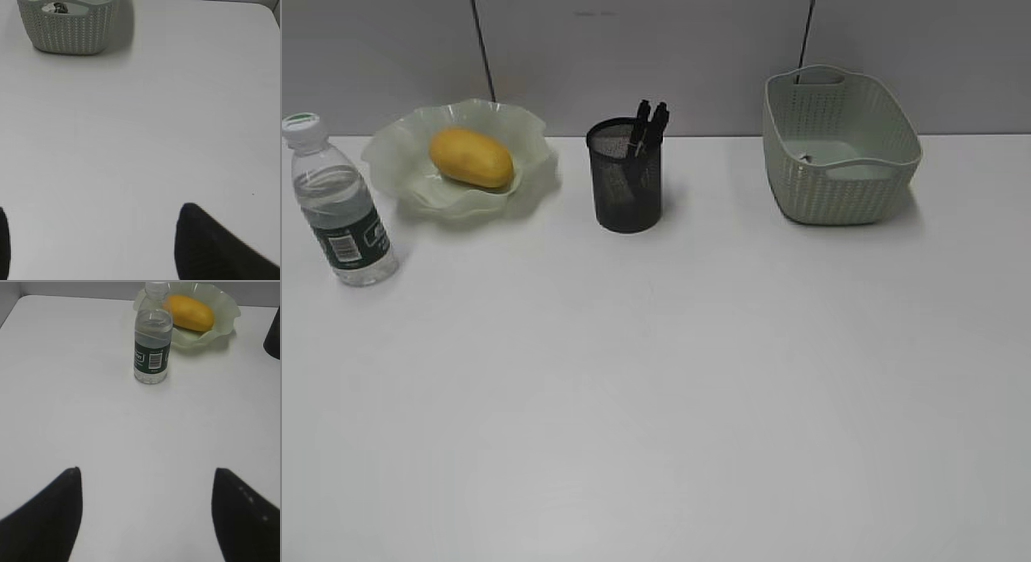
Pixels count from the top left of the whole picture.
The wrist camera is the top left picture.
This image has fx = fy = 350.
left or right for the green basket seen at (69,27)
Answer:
Left.
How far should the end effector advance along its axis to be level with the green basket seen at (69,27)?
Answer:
42.8 centimetres.
